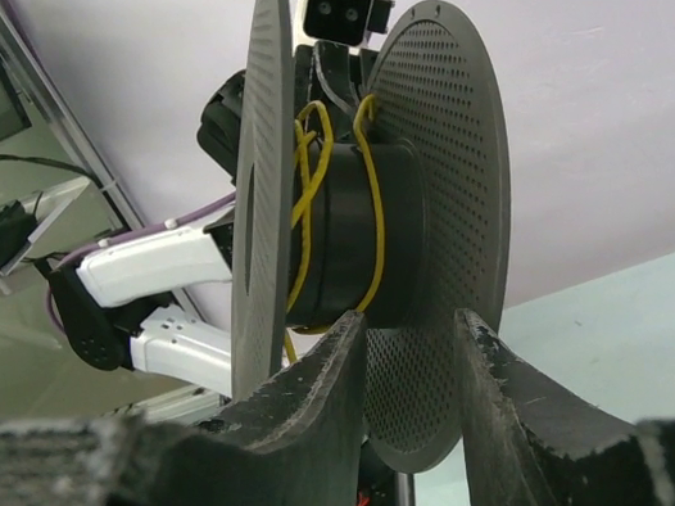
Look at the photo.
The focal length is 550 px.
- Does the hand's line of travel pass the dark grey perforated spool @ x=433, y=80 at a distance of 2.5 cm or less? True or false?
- true
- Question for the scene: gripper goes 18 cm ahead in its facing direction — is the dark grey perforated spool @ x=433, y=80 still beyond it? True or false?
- false
